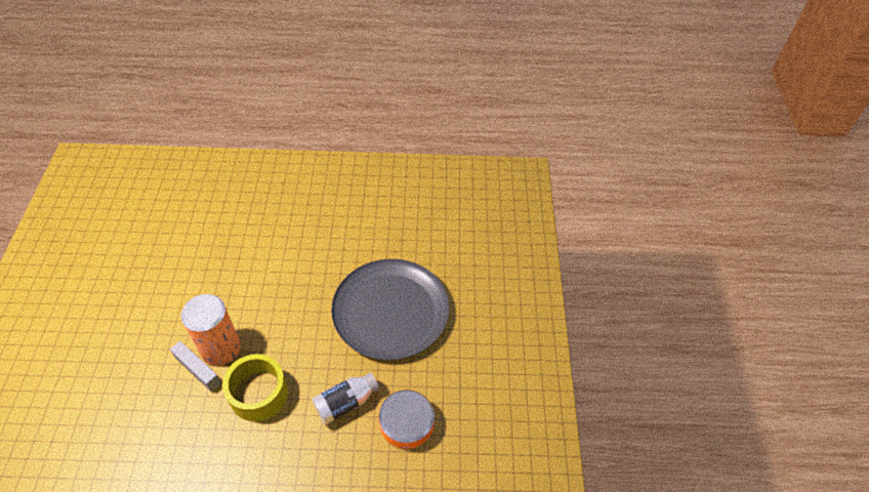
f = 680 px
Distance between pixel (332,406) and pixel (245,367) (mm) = 163
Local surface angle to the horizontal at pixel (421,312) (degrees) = 0
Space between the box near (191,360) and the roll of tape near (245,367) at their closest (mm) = 19
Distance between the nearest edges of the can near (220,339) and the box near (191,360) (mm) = 7
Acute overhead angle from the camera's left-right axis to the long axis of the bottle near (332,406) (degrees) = 32
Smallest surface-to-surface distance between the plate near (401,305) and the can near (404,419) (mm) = 60
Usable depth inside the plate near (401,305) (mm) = 16
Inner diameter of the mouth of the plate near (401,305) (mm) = 200
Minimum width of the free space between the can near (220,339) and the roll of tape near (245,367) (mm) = 31
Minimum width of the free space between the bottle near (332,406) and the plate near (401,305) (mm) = 30
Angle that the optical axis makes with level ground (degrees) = 53
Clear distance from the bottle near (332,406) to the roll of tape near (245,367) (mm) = 45
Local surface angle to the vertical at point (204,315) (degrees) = 90
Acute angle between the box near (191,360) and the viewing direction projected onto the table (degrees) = 52
